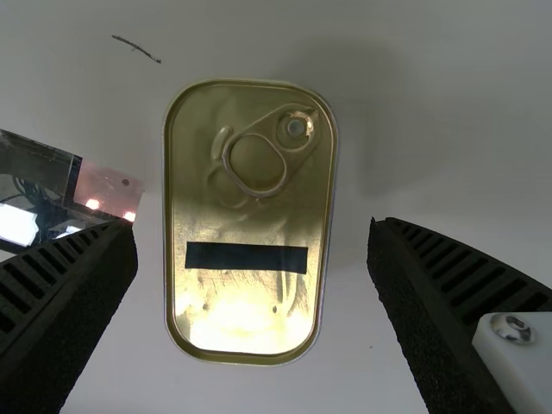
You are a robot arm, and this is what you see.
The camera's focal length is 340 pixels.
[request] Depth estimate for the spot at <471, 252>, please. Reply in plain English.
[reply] That's 87mm.
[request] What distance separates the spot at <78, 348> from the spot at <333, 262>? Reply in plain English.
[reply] It comes to 121mm.
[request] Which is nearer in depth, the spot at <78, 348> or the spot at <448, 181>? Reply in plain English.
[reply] Looks like the spot at <78, 348>.
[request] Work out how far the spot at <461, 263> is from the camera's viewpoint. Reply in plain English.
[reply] Maybe 85mm.
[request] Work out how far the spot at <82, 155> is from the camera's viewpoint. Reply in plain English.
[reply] 163mm.
